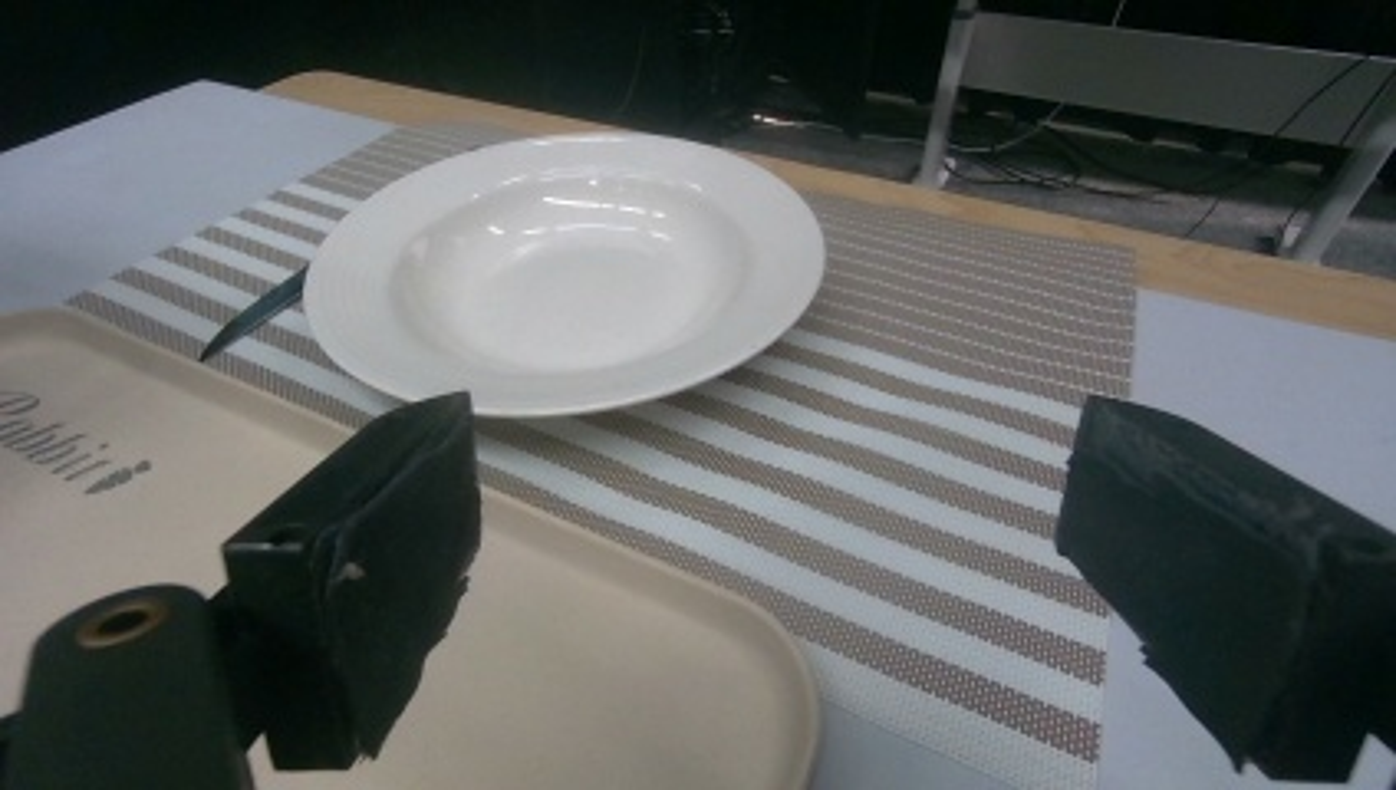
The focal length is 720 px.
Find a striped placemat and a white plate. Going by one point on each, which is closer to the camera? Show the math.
Striped placemat: at (841, 482), depth: about 25.0 cm
White plate: at (567, 271), depth: about 33.5 cm
Depths: 25.0 < 33.5
Closer: striped placemat
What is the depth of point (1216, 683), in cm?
6.9
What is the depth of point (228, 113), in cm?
49.7
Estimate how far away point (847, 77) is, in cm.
163.9
